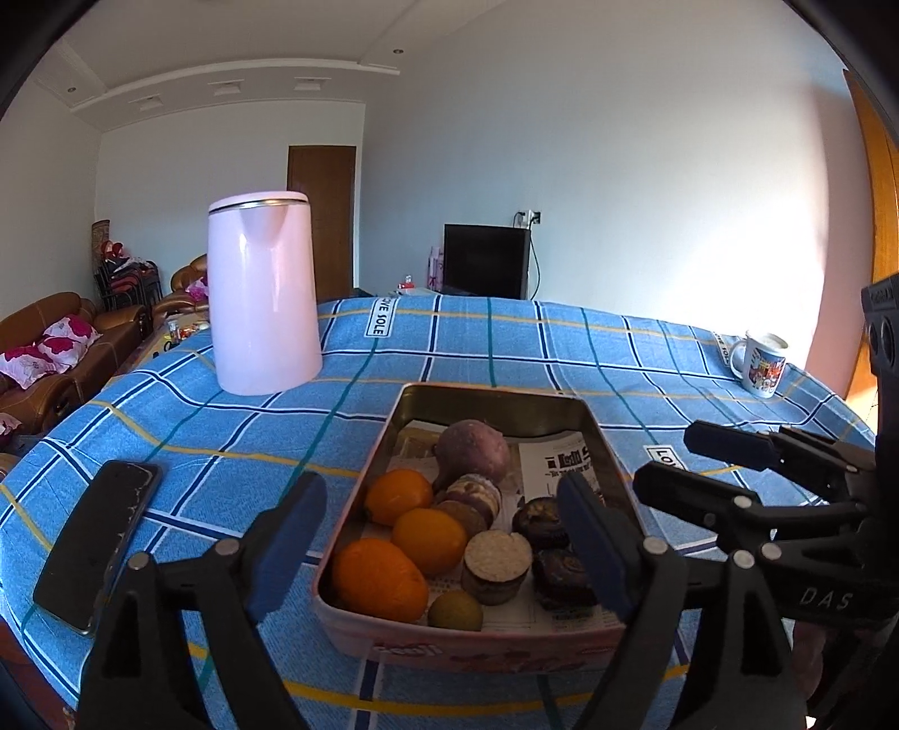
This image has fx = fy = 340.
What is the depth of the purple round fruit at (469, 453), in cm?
21.8
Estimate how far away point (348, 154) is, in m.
3.561
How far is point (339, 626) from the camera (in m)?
0.100
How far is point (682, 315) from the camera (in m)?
1.110
